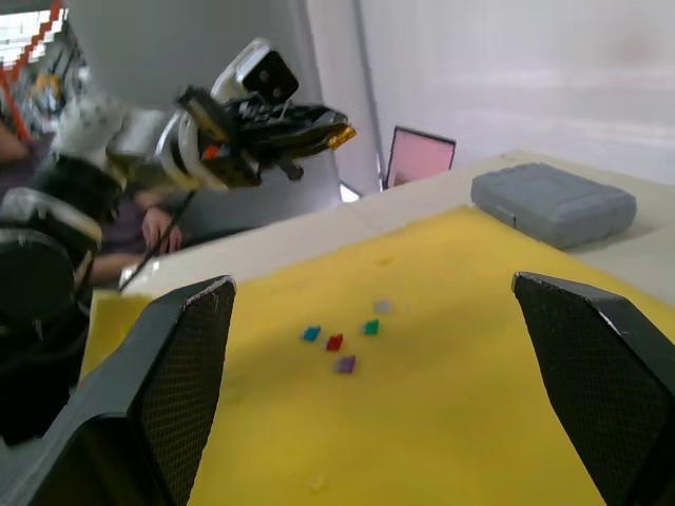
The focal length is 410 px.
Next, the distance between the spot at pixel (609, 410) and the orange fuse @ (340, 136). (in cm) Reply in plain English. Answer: Straight-line distance, the spot at pixel (609, 410) to the orange fuse @ (340, 136): 24.2 centimeters.
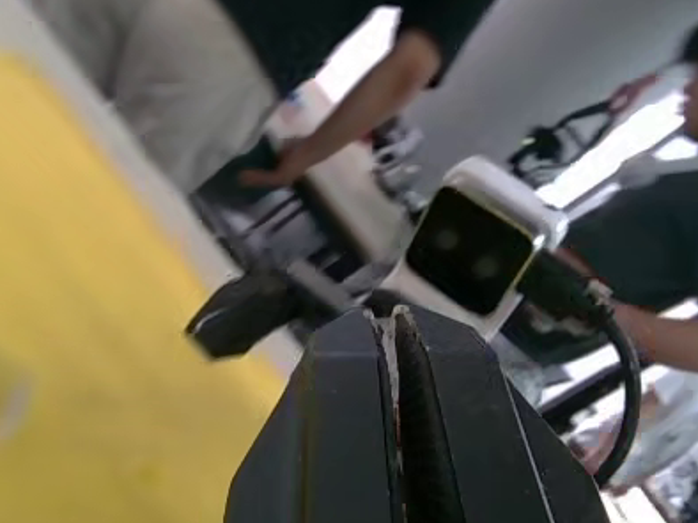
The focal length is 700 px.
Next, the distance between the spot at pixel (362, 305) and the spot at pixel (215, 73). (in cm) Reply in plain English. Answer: Straight-line distance, the spot at pixel (362, 305) to the spot at pixel (215, 73): 93.0 centimeters.
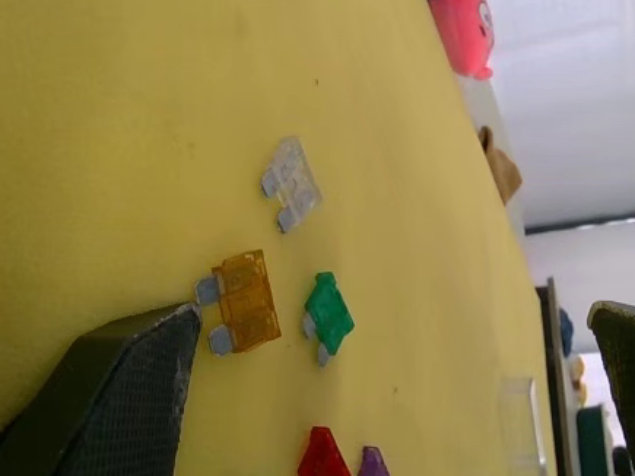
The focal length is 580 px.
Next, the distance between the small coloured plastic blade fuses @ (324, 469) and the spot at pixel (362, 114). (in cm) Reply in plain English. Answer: Straight-line distance, the small coloured plastic blade fuses @ (324, 469) to the spot at pixel (362, 114): 13.2 centimeters.
